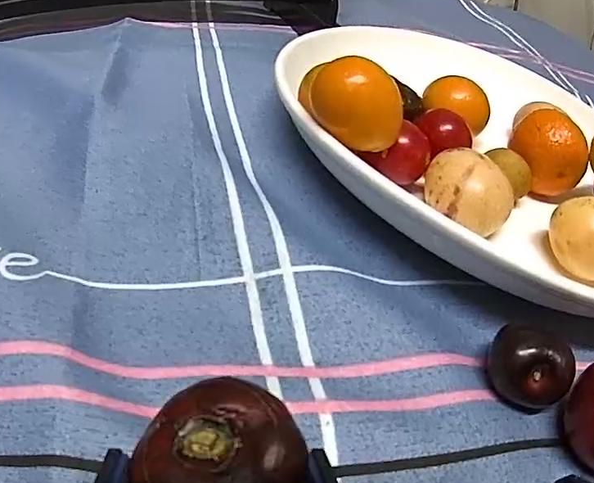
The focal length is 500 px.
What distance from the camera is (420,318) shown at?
0.17 metres

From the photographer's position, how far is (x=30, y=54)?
28.9 cm

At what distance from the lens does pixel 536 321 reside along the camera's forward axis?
0.19 m

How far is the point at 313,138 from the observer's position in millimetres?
194

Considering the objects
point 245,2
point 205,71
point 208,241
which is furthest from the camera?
point 245,2

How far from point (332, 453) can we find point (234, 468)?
1.66 inches

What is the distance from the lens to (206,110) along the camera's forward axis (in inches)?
10.17

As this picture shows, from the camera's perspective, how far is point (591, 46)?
113.1 cm

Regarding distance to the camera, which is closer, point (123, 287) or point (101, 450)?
point (101, 450)

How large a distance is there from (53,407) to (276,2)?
0.38 m

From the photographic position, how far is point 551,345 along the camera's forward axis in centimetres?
15.0

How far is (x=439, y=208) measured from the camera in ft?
0.65

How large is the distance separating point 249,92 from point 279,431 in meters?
0.22

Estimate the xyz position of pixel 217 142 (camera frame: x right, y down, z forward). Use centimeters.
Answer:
(-3.6, -4.7, 23.1)

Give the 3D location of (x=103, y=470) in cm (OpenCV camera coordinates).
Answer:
(-4.2, 4.9, 9.6)

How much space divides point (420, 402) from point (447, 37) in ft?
1.20

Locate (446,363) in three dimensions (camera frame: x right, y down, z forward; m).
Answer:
(0.051, 0.039, 0.162)

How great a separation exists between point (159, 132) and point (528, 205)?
0.612ft

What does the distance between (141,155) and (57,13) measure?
25.1cm

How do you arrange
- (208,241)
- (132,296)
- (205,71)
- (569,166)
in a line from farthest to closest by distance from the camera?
1. (205,71)
2. (569,166)
3. (208,241)
4. (132,296)

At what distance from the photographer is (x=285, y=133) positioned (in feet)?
0.83
